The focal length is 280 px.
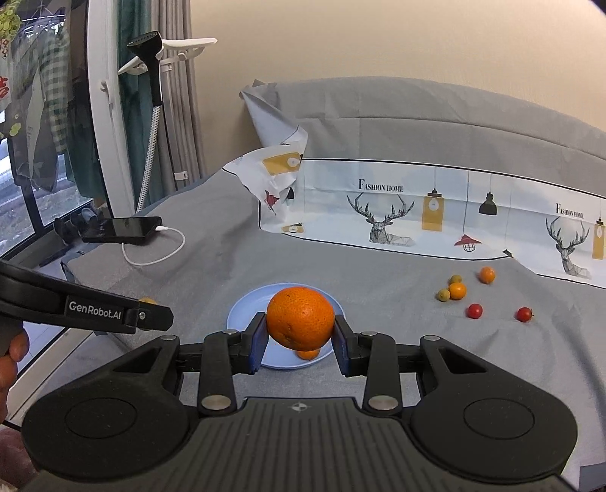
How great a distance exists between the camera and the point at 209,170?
117.4cm

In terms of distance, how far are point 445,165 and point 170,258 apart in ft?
2.250

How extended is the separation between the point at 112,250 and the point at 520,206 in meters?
0.944

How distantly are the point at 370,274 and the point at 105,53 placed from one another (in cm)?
125.7

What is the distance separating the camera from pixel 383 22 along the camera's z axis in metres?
0.654

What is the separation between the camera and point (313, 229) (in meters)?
0.764

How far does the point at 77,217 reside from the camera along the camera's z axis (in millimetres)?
1904

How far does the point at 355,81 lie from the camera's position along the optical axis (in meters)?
0.679

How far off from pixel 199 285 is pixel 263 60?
0.845 meters

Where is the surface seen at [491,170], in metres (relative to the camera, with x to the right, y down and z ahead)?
(0.508, -0.225, 0.611)

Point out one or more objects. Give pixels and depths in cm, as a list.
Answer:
- garment steamer pole (152, 125): 74.4 cm
- plate (246, 307): 48.9 cm

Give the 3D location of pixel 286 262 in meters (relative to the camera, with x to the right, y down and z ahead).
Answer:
(-0.034, 0.018, 0.639)

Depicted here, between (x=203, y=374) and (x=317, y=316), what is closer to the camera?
(x=203, y=374)

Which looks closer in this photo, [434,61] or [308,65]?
[434,61]

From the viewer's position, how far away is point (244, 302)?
0.493 m

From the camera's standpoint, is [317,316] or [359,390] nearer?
[317,316]

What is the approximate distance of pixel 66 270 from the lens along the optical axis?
1.145 feet

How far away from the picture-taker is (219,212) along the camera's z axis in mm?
576
